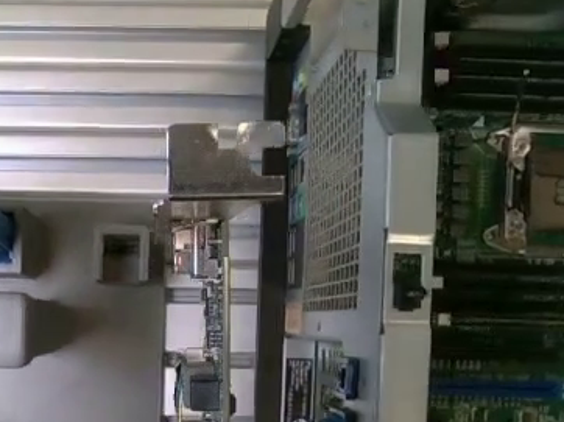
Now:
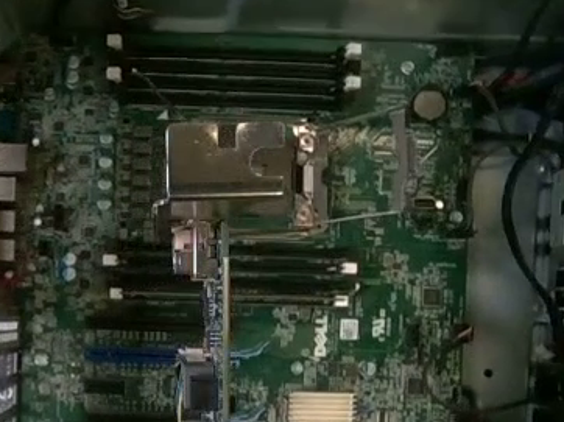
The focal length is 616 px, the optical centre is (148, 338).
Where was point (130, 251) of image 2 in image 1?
[445, 272]
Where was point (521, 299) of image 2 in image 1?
out of view
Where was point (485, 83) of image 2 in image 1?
out of view
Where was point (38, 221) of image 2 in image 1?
hidden
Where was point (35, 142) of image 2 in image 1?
hidden
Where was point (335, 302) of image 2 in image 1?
out of view
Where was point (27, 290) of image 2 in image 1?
hidden
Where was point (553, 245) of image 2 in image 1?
out of view
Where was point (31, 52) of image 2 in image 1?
hidden
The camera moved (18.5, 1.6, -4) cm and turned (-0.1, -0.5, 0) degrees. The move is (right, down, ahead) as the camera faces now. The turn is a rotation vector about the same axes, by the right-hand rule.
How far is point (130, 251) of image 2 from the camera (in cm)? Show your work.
In image 1: (445, 272)
Lens distortion: small
Corrected for the turn = (445, 272) rotated by (0.1, 0.5, 0) degrees = (452, 271)
Disparity in x = 452 - 130 = 322 px
Pixels from centre = 452 - 148 = 304 px
Depth = (focal length * move right - pixels from centre * move ahead) / disparity = (616 * 18.5 - 304 * (-4)) / 322 = (11396 - (-1216)) / 322 = 12612 / 322 = 39.2 cm
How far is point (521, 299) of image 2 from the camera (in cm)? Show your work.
In image 1: out of view, so can't triangulate
Depth by eye ~ 40.3 cm
